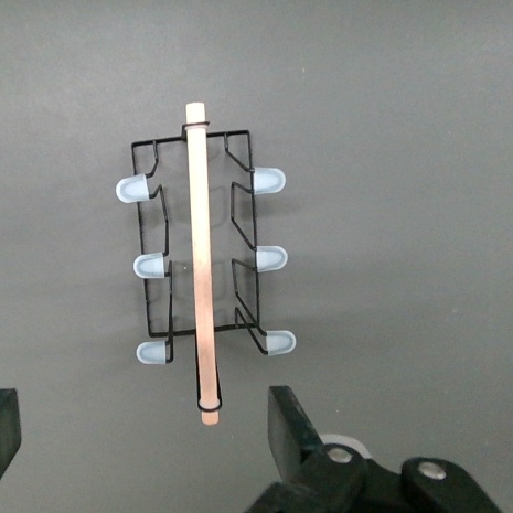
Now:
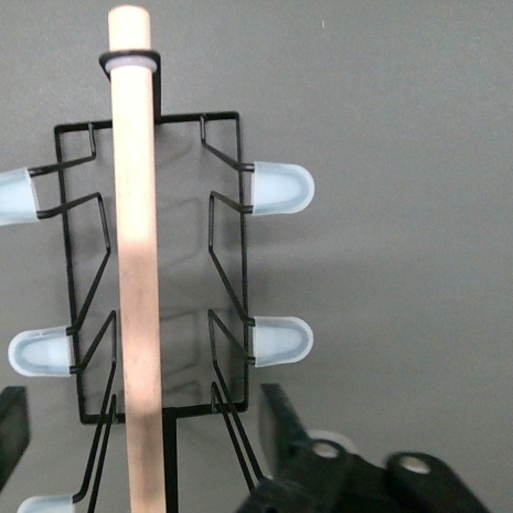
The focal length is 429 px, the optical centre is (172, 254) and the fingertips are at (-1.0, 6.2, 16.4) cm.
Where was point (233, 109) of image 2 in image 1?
[245, 128]
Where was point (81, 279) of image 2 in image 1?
[149, 240]
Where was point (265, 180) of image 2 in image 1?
[260, 176]
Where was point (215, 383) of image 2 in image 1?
[238, 308]
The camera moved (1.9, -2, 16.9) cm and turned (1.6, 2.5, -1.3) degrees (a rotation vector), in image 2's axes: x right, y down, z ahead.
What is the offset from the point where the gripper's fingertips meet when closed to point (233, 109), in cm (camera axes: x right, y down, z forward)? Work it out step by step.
Same point in image 1: (245, 128)
Lens distortion: small
Corrected for the turn = (245, 128) rotated by (-1.6, -2.5, 1.3) degrees = (228, 143)
Disparity in y = 143 − 109 = 34 px
Pixels from centre = 143 − 254 = -111 px
Depth = (focal length × move down − pixels from centre × move ahead) / disparity = (429 × (-2) − (-111) × 16.9) / 34 = (-858 − (-1875.9)) / 34 = 1017.9 / 34 = 29.9 cm
Right of the camera = (x − centre x) × depth / focal length = (233 − 172) × 29.9 / 429 = 4.3 cm
Down from the camera = (y − centre y) × depth / focal length = (109 − 254) × 29.9 / 429 = -10.1 cm
From the fingertips = (right, down, depth) − fingertips = (4.3, -10.1, 29.9) − (-1.0, 6.2, 16.4) = (5.3, -16.3, 13.5) cm
Between the fingers? no
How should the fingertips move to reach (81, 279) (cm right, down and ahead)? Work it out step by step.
Same point in image 1: (149, 240)
Lens distortion: small
Corrected for the turn = (149, 240) rotated by (-1.6, -2.5, 1.3) degrees = (130, 251)
Disparity in x = 130 − 81 = 49 px
Pixels from centre = 130 − 172 = -42 px
Depth = (focal length × move right − pixels from centre × move ahead) / disparity = (429 × 1.9 − (-42) × 16.9) / 49 = (815.1 − (-709.8)) / 49 = 1524.9 / 49 = 31.1 cm
Right of the camera = (x − centre x) × depth / focal length = (81 − 172) × 31.1 / 429 = -6.6 cm
Down from the camera = (y − centre y) × depth / focal length = (279 − 254) × 31.1 / 429 = 1.8 cm
From the fingertips = (right, down, depth) − fingertips = (-6.6, 1.8, 31.1) − (-1.0, 6.2, 16.4) = (-5.6, -4.4, 14.7) cm
Between the fingers? no
